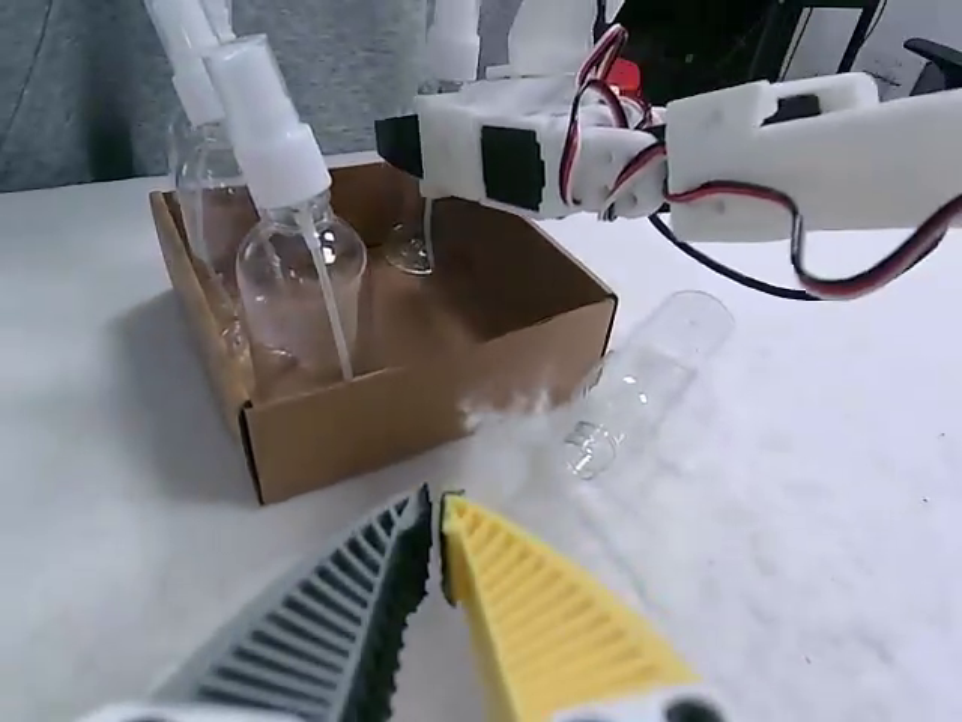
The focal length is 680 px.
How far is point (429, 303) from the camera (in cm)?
35.3
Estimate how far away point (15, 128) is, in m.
0.378
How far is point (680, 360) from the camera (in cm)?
33.4
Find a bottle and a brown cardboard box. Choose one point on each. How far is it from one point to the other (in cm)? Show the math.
Bottle: pixel (302, 259), depth ≈ 20.4 cm
Brown cardboard box: pixel (489, 357), depth ≈ 26.2 cm
Gap across the image ≈ 6.3 cm
Depth gap = 26.2 - 20.4 = 5.8 cm
Distance = √(gap across the image² + depth gap²) = √(6.3² + 5.8²) = 8.6 cm
